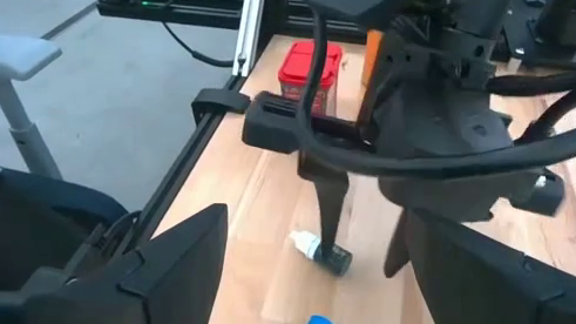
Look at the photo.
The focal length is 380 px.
Input: Please say distance from gripper finger tip until the red box seen at [296, 67]. In cm, please. Just the number.
Output: 23
